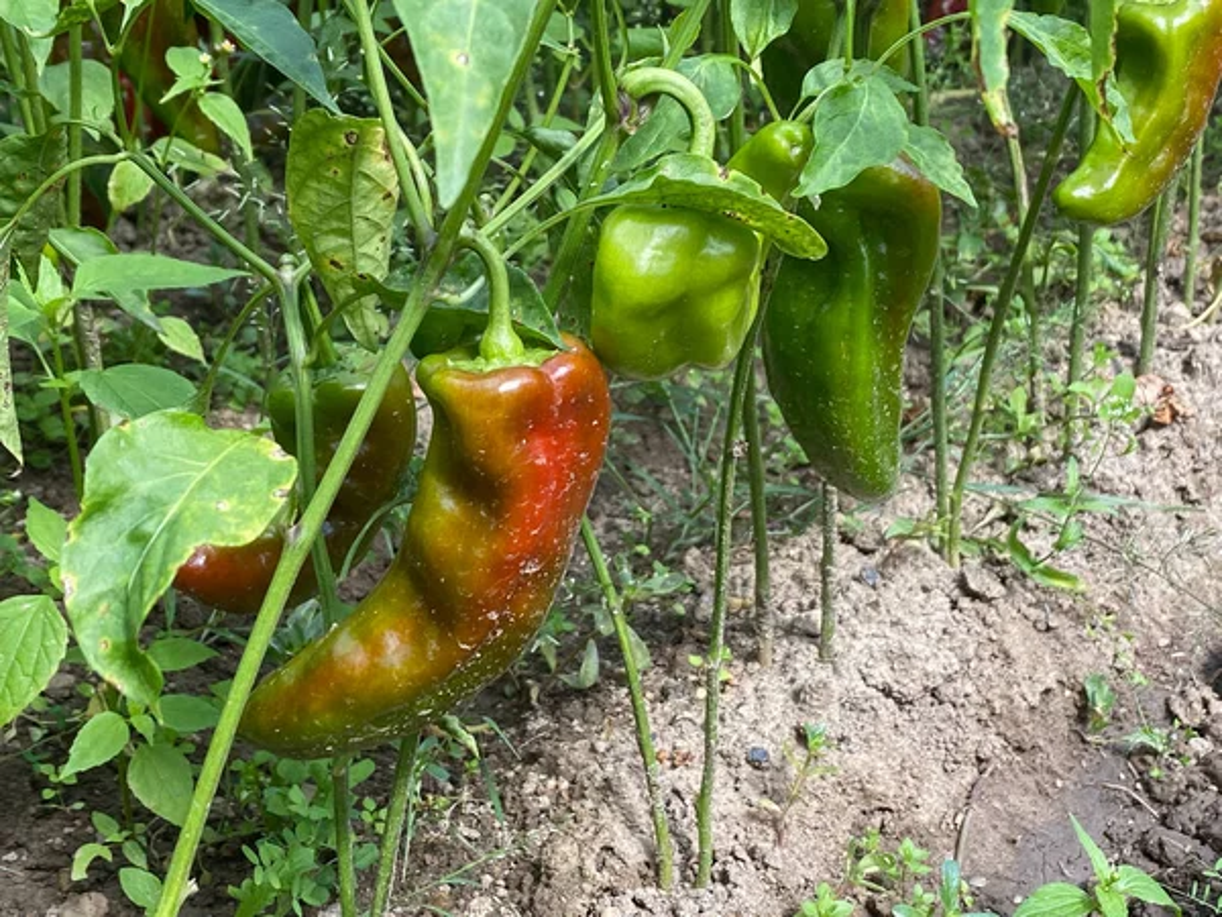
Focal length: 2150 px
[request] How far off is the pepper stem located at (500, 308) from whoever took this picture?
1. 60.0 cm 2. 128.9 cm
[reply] 1.
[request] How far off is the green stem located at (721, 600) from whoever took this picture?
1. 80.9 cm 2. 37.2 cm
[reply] 1.
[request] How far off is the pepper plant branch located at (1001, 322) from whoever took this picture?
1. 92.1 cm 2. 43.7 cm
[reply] 1.
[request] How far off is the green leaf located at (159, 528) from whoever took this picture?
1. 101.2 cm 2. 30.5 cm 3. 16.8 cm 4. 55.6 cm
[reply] 4.
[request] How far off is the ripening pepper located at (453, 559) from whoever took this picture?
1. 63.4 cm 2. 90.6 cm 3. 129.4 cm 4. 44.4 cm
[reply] 1.
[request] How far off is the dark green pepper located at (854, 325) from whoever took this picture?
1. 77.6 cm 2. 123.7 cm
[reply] 1.
